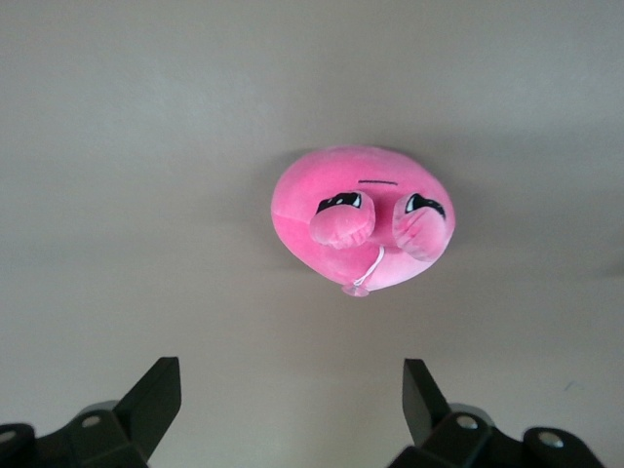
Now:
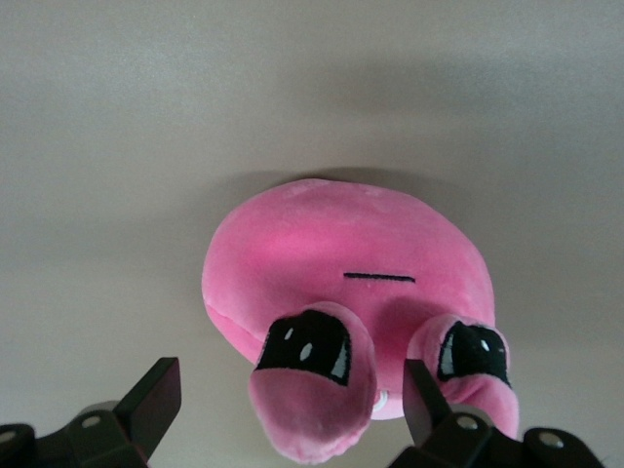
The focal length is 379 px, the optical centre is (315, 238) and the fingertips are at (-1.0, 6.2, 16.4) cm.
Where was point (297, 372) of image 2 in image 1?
[335, 206]
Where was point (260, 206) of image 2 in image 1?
[308, 156]
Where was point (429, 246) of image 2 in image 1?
[407, 170]
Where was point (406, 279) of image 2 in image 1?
[392, 183]
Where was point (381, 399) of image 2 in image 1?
[380, 253]
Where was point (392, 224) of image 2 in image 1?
[386, 159]
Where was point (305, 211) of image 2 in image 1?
[335, 154]
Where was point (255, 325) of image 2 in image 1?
[308, 215]
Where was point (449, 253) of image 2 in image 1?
[417, 175]
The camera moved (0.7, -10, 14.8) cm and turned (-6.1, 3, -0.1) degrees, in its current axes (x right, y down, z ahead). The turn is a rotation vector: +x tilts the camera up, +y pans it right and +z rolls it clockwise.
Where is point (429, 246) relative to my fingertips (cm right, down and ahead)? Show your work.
In image 1: (407, 170)
Lens distortion: small
Corrected for the turn = (407, 170) rotated by (6.1, -3, 0.1) degrees = (388, 129)
Disparity in y = 129 - 246 = -117 px
Pixels from centre = 129 - 238 = -109 px
Depth = (focal length * move down - pixels from centre * move ahead) / disparity = (379 * (-10) - (-109) * 14.8) / (-117) = (-3790 - (-1613.2)) / (-117) = -2176.8 / (-117) = 18.6 cm
Right of the camera = (x - centre x) * depth / focal length = (429 - 315) * 18.6 / 379 = 5.6 cm
Down from the camera = (y - centre y) * depth / focal length = (246 - 238) * 18.6 / 379 = 0.4 cm
From the fingertips = (right, down, depth) - fingertips = (5.6, 0.4, 18.6) - (-1.0, 6.2, 16.4) = (6.6, -5.8, 2.2) cm
Between the fingers? no
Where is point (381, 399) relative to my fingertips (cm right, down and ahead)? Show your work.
In image 1: (380, 253)
Lens distortion: small
Corrected for the turn = (380, 253) rotated by (6.1, -3, 0.1) degrees = (360, 213)
Disparity in y = 213 - 399 = -186 px
Pixels from centre = 213 - 238 = -25 px
Depth = (focal length * move down - pixels from centre * move ahead) / disparity = (379 * (-10) - (-25) * 14.8) / (-186) = (-3790 - (-370)) / (-186) = -3420 / (-186) = 18.4 cm
Right of the camera = (x - centre x) * depth / focal length = (381 - 315) * 18.4 / 379 = 3.2 cm
Down from the camera = (y - centre y) * depth / focal length = (399 - 238) * 18.4 / 379 = 7.8 cm
From the fingertips = (right, down, depth) - fingertips = (3.2, 7.8, 18.4) - (-1.0, 6.2, 16.4) = (4.2, 1.6, 2.0) cm
Between the fingers? no
